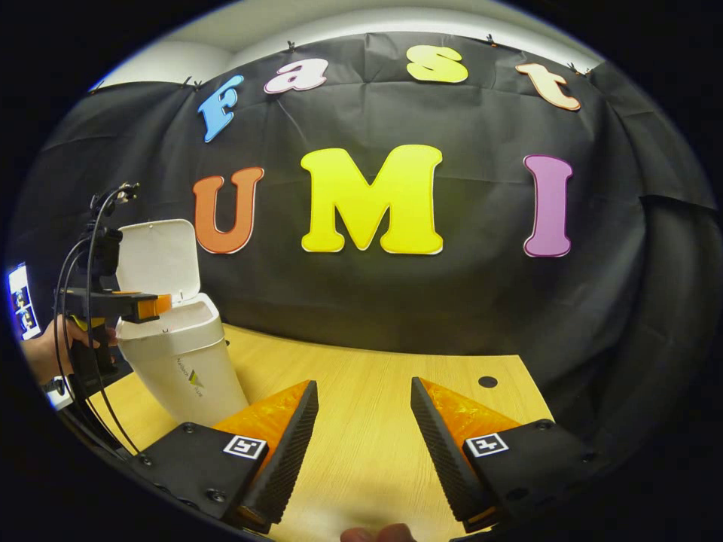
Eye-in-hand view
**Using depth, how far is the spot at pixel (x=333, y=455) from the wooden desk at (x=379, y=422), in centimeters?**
Somewhere around 13.1 cm.

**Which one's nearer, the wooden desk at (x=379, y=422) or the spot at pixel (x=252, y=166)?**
The wooden desk at (x=379, y=422) is closest.

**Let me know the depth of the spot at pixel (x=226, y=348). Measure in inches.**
Somewhere near 14.0 in.

